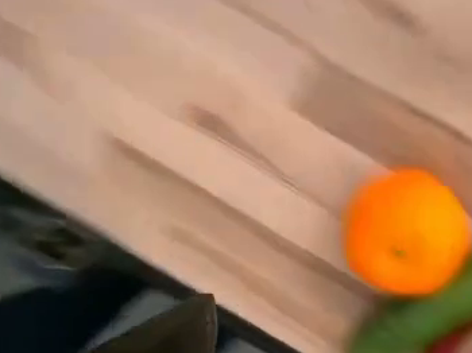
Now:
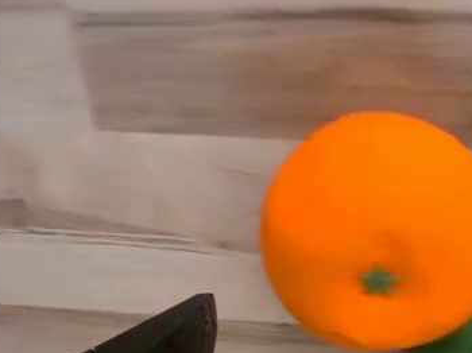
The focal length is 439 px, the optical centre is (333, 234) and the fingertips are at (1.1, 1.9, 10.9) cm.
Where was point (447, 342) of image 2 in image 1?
[404, 306]
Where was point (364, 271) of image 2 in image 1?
[394, 242]
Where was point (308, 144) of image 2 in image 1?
[396, 175]
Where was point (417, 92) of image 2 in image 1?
[451, 173]
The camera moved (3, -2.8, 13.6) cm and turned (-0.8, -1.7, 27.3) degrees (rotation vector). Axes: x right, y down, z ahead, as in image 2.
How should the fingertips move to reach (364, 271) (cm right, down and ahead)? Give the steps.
In image 1: (394, 242)
Lens distortion: small
With the camera's turn undone = (394, 242) rotated by (0.8, 1.7, -27.3) degrees = (402, 204)
Shift in y = 204 − 271 = -67 px
Pixels from centre = 204 − 234 = -30 px
Depth = (focal length × move down − pixels from centre × move ahead) / shift = (439 × (-2.8) − (-30) × 13.6) / (-67) = (-1229.2 − (-408)) / (-67) = -821.2 / (-67) = 12.3 cm
Right of the camera = (x − centre x) × depth / focal length = (364 − 333) × 12.3 / 439 = 0.9 cm
Down from the camera = (y − centre y) × depth / focal length = (271 − 234) × 12.3 / 439 = 1.0 cm
Offset = (right, down, depth) − fingertips = (0.9, 1.0, 12.3) − (1.1, 1.9, 10.9) = (-0.2, -0.9, 1.4) cm
Between the fingers? no
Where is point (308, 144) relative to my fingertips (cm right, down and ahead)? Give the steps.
In image 1: (396, 175)
Lens distortion: small
With the camera's turn undone = (396, 175) rotated by (0.8, 1.7, -27.3) degrees = (373, 143)
Shift in x = 373 − 308 = 65 px
Pixels from centre = 373 − 333 = 40 px
Depth = (focal length × move right − pixels from centre × move ahead) / shift = (439 × 3 − 40 × 13.6) / 65 = (1317 − 544) / 65 = 773 / 65 = 11.9 cm
Right of the camera = (x − centre x) × depth / focal length = (308 − 333) × 11.9 / 439 = -0.7 cm
Down from the camera = (y − centre y) × depth / focal length = (144 − 234) × 11.9 / 439 = -2.4 cm
Offset = (right, down, depth) − fingertips = (-0.7, -2.4, 11.9) − (1.1, 1.9, 10.9) = (-1.8, -4.3, 1.0) cm
Between the fingers? no
